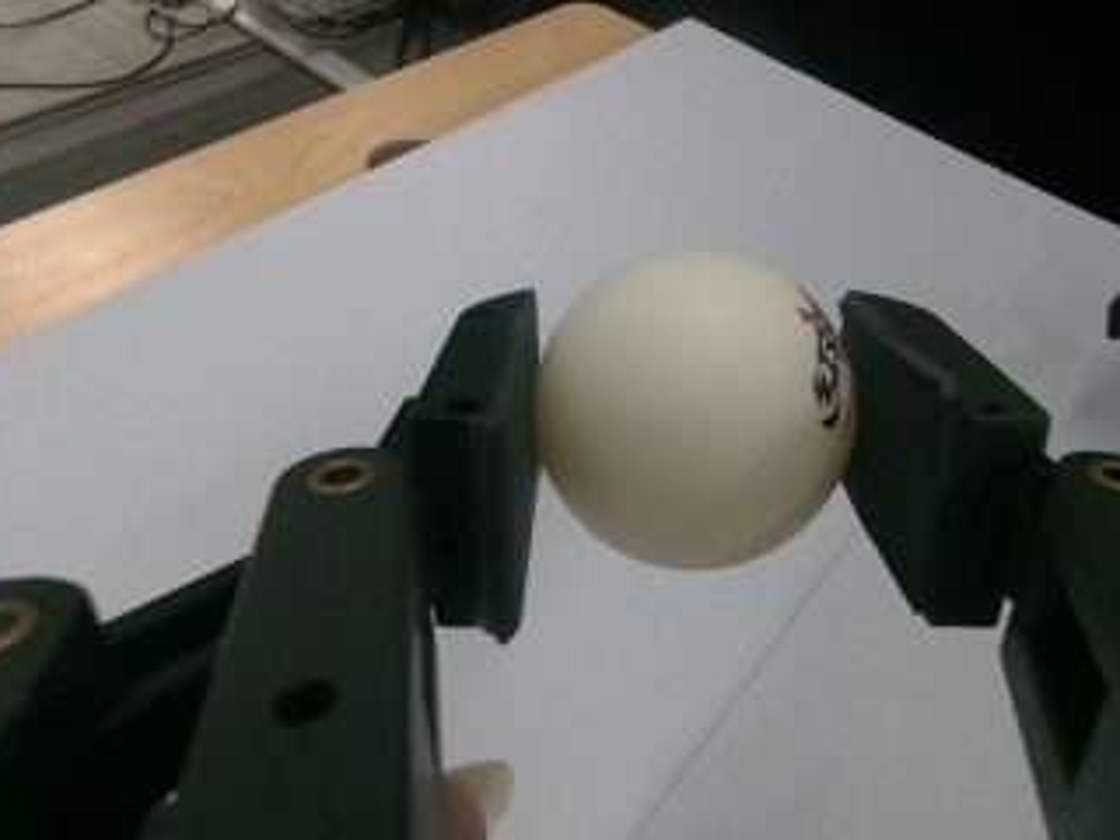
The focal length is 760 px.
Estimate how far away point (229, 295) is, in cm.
32.9
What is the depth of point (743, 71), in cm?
51.8
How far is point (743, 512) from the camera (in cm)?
9.4
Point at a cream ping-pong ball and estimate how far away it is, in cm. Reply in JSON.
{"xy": [694, 421], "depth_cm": 9.0}
